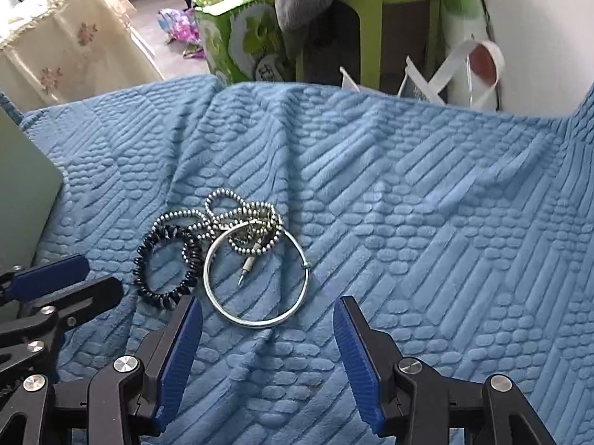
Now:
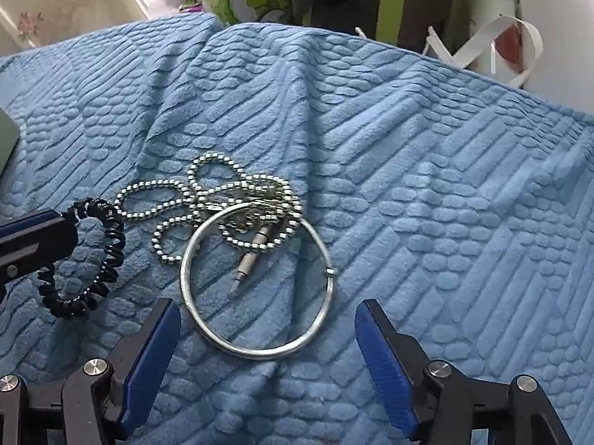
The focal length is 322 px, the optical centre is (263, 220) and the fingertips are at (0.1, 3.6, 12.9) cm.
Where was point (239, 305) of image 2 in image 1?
[244, 292]
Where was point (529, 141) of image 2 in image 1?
[476, 153]
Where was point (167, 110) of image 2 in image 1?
[185, 159]
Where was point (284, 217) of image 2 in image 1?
[272, 230]
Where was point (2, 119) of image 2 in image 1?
[49, 167]
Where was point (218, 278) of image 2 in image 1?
[229, 275]
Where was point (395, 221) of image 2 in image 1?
[356, 227]
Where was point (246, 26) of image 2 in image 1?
[241, 87]
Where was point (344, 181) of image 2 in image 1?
[316, 202]
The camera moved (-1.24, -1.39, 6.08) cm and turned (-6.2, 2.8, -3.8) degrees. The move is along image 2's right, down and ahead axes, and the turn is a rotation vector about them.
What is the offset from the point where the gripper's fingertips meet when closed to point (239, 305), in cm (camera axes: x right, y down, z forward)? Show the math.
Match in image 1: (244, 292)
Lens distortion: small
Without the rotation = (244, 292) rotated by (6.2, -2.8, 3.8) degrees = (225, 254)
Shift in y = 254 - 305 = -51 px
Pixels from centre = 254 - 220 = 34 px
Depth = (focal length * move down - pixels from centre * move ahead) / shift = (322 * (-1.39) - 34 * 6.08) / (-51) = (-447.58 - 206.72) / (-51) = -654.3 / (-51) = 12.8 cm
Right of the camera = (x - centre x) * depth / focal length = (239 - 263) * 12.8 / 322 = -1.0 cm
Down from the camera = (y - centre y) * depth / focal length = (305 - 220) * 12.8 / 322 = 3.4 cm
Offset = (right, down, depth) - fingertips = (-1.0, 3.4, 12.8) - (0.1, 3.6, 12.9) = (-1.1, -0.2, -0.1) cm
Between the fingers? yes
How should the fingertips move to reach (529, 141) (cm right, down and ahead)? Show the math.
Match in image 1: (476, 153)
Lens distortion: too large to triangulate
Depth by eye ≈ 15.6 cm
Right of the camera ≈ 17.9 cm
Down from the camera ≈ -5.3 cm
Offset = (right, down, depth) - fingertips = (17.9, -5.3, 15.6) - (0.1, 3.6, 12.9) = (17.8, -8.9, 2.7) cm
Between the fingers? no
